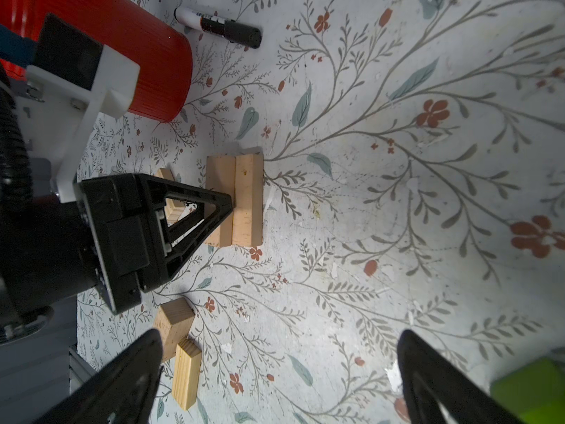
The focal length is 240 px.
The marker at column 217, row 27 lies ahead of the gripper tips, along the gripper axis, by 21.8 cm.
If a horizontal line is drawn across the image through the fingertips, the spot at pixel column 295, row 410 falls below it.
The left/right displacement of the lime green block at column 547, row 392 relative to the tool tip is 10.8 cm to the right.
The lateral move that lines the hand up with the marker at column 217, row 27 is 5.7 cm to the left.
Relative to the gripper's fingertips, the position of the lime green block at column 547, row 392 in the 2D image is lower.
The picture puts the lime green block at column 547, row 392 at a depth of 9.5 cm.
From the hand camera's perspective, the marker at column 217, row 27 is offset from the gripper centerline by 12.9 cm up.
